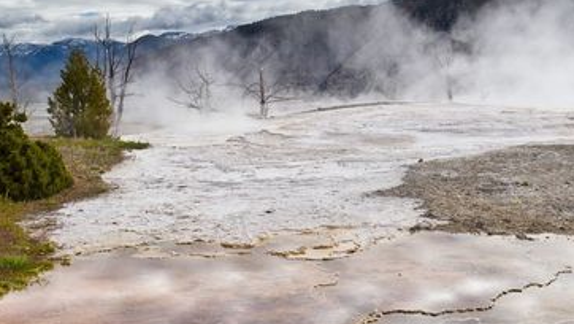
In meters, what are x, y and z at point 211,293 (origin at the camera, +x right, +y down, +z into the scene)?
(-0.77, 1.35, 7.44)

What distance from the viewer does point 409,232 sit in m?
10.0

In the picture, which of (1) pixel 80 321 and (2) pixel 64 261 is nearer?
(1) pixel 80 321

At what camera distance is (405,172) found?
52.8ft

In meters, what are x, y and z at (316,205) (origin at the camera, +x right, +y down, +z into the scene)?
(0.50, 0.74, 12.19)

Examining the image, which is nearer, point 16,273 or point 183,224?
point 16,273

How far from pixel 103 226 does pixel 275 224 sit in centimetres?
257

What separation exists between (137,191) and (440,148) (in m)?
10.4

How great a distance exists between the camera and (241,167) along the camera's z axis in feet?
58.4

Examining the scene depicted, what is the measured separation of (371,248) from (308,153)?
11918 mm

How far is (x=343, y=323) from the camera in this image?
6.43 metres

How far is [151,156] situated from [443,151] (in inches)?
325

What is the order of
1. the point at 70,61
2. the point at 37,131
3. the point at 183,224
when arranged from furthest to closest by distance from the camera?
the point at 37,131 → the point at 70,61 → the point at 183,224

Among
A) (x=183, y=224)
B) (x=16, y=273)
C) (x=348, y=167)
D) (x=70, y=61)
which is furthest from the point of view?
(x=70, y=61)

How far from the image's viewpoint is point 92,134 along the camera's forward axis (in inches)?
1028

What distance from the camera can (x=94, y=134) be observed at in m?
26.1

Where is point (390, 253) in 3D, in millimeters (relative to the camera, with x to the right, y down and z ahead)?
(1298, 1138, 8908)

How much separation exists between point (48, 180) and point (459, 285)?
8828mm

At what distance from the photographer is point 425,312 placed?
22.0 feet

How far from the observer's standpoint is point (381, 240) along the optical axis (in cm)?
960

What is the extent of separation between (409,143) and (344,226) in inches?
537

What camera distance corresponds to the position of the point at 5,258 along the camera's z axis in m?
8.78

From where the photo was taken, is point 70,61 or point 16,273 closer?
point 16,273
